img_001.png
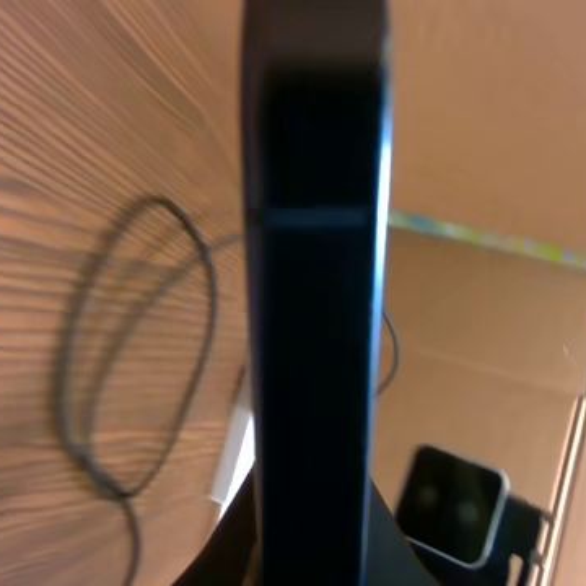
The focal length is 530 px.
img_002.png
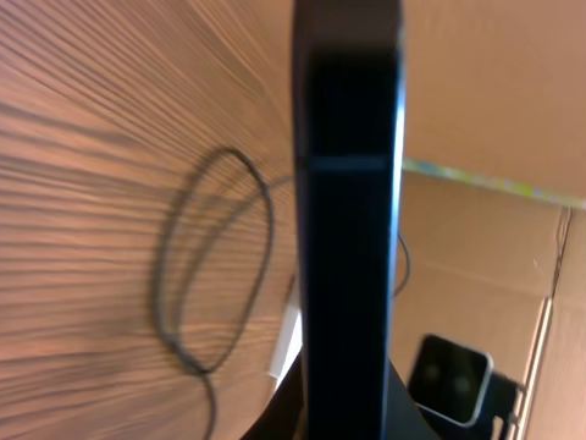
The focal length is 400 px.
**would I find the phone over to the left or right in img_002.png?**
Right

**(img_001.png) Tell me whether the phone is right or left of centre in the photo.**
Right

